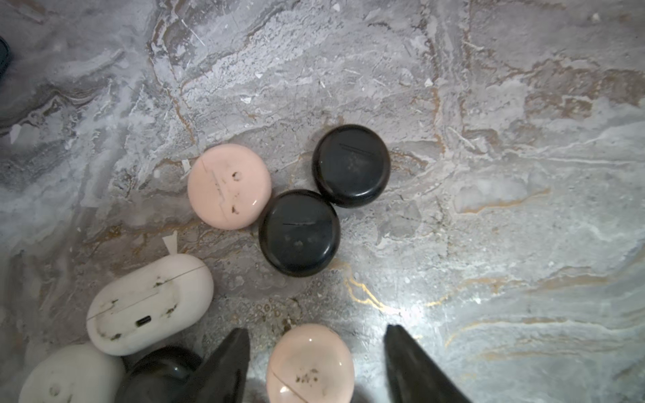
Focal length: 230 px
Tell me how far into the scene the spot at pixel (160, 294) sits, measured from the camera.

11.8 cm

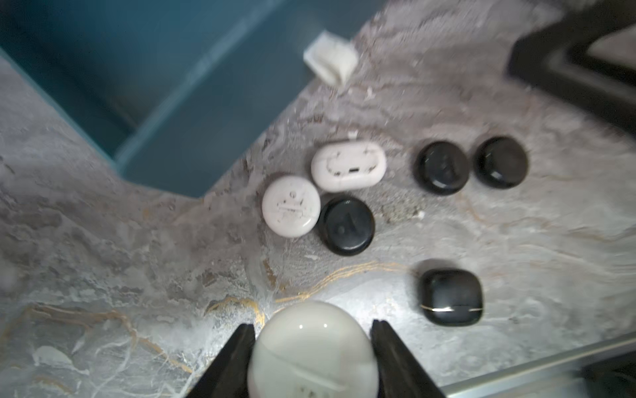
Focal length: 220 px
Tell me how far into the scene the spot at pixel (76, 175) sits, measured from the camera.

18.5 cm

